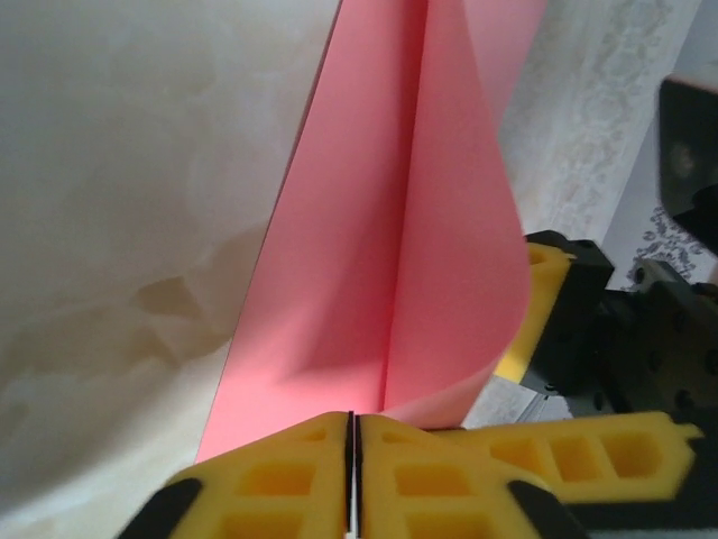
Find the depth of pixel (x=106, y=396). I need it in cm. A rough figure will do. Roughly 8 centimeters from the viewpoint.
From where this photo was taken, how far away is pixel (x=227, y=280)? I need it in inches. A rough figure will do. 4 inches from the camera.
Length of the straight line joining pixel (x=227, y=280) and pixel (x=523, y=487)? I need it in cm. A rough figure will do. Somewhere around 6 centimeters.
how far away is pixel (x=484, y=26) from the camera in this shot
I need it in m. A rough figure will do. It's about 0.13 meters away.
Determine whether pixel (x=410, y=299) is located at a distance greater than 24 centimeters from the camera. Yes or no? no
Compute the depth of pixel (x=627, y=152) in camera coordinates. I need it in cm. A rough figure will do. 45 centimeters, roughly.
